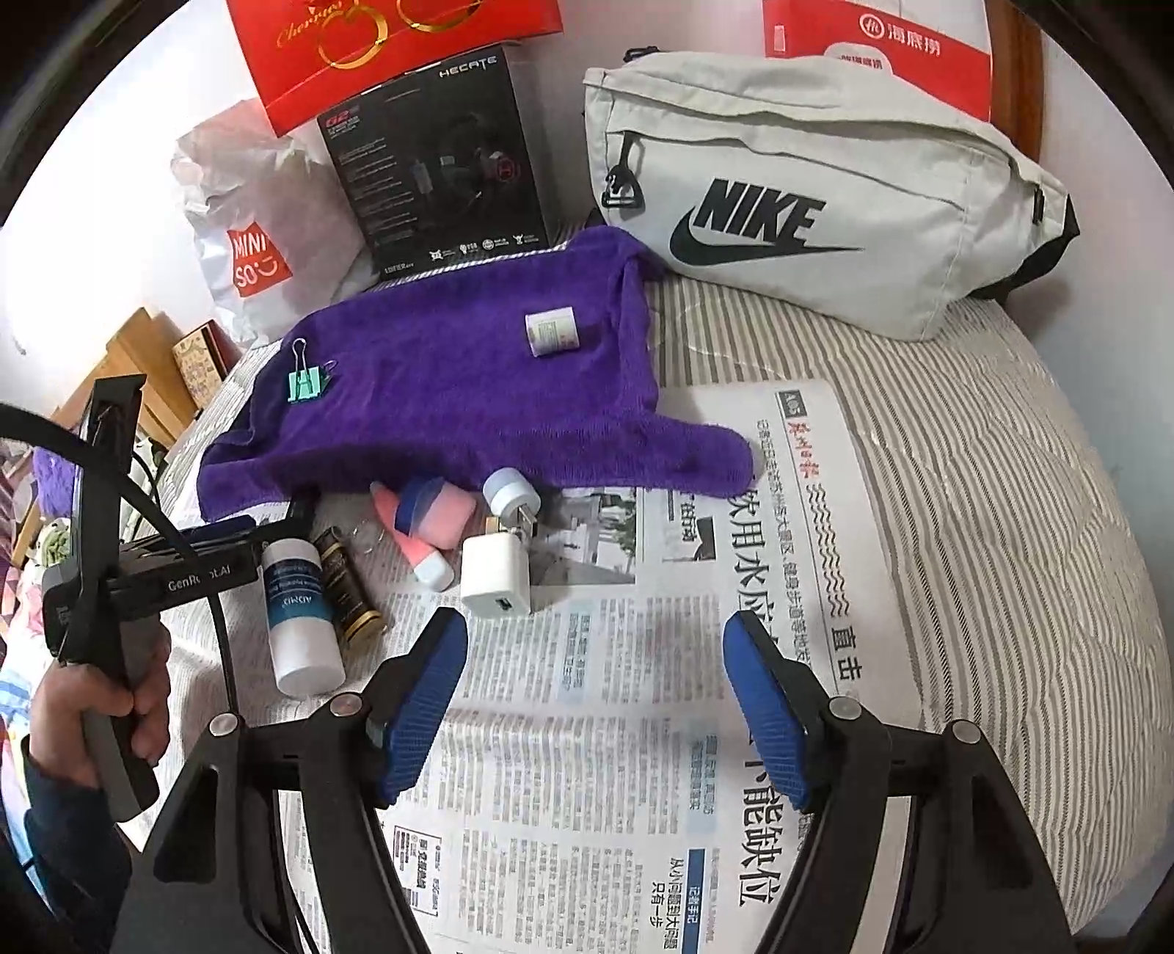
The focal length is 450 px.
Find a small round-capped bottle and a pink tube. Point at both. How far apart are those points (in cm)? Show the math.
Small round-capped bottle: pixel (512, 496), depth ≈ 20.8 cm
Pink tube: pixel (418, 554), depth ≈ 20.9 cm
Gap across the image ≈ 5.6 cm
Depth gap = 20.9 − 20.8 = 0.1 cm
Distance = √(gap across the image² + depth gap²) = √(5.6² + 0.1²) = 5.6 cm
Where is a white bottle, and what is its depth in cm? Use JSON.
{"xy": [301, 617], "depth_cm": 17.3}
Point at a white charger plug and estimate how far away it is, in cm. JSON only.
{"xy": [497, 573], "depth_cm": 18.0}
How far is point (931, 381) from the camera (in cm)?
24.0
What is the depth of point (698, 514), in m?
0.209
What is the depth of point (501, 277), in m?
0.338
